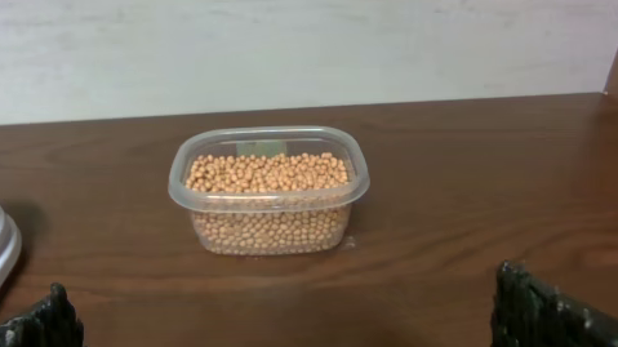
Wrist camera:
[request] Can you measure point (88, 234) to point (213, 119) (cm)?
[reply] 26.7 centimeters
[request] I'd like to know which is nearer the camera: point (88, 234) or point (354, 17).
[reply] Point (88, 234)
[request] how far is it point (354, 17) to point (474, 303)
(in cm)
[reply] 40.3 centimeters
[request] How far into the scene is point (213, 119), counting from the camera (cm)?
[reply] 59.5 centimeters
